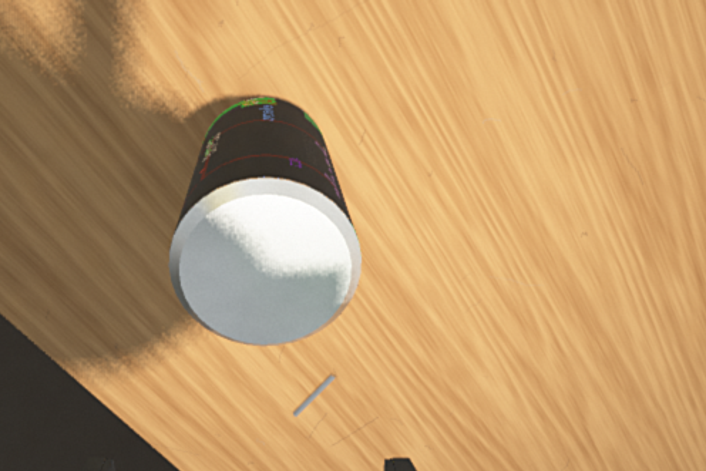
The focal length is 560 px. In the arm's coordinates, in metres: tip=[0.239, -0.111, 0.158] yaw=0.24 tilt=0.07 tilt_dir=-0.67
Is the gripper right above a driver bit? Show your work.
Driver bit: pixel (315, 394)
Going straight down, the gripper lands at: (253, 298)
Offset right in the picture ≈ 0.035 m
Offset up in the picture ≈ -0.153 m
Picture right, in the arm's axes = (cos(yaw), sin(yaw)) = (cos(0.24), sin(0.24)) = (0.971, 0.238)
Picture up, in the arm's axes = (-sin(yaw), cos(yaw)) = (-0.238, 0.971)
Move = offset right × picture right + offset up × picture up = 0.035 × (0.971, 0.238) + (-0.153) × (-0.238, 0.971) = (0.070, -0.140) m
Goal = tip + move = (0.239, -0.111) + (0.070, -0.140) = (0.309, -0.251) m
Distance to move = √(0.070² + (-0.140)²) = 0.157 m
Lined up (within 0.02 m)? 0.157 ≥ 0.02, so no
